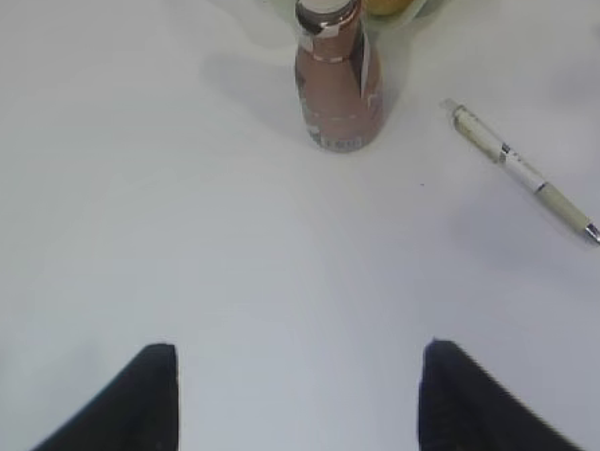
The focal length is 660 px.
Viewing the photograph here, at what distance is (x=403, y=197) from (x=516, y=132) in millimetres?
95

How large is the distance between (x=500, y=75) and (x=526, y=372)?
219 mm

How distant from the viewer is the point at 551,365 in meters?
0.424

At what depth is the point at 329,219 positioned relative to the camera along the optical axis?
479mm

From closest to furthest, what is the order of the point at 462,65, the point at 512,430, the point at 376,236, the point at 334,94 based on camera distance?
the point at 512,430 < the point at 334,94 < the point at 376,236 < the point at 462,65

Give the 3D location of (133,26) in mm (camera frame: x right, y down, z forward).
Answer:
(-144, -172, 568)

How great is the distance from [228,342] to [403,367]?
11.9 cm

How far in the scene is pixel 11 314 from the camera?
48.9 centimetres

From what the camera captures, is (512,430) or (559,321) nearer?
(512,430)

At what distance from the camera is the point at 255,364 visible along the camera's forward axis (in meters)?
0.450

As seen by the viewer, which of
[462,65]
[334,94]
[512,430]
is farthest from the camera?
[462,65]

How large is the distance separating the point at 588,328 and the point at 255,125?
275mm

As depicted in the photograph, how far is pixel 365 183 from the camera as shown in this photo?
48.5 centimetres

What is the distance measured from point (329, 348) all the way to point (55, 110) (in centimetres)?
30.4

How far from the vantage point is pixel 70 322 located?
1.573ft

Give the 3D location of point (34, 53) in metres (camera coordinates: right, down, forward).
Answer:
(-0.232, -0.151, 0.573)

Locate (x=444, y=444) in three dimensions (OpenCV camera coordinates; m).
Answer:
(0.023, 0.034, 0.105)

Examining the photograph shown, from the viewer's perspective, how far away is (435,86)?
1.657 ft

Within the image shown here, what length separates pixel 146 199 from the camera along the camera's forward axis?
506 millimetres

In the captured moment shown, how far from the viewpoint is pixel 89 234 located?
0.503 metres

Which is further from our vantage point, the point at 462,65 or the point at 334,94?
the point at 462,65

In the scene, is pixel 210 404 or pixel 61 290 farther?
pixel 61 290

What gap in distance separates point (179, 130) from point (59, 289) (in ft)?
0.498
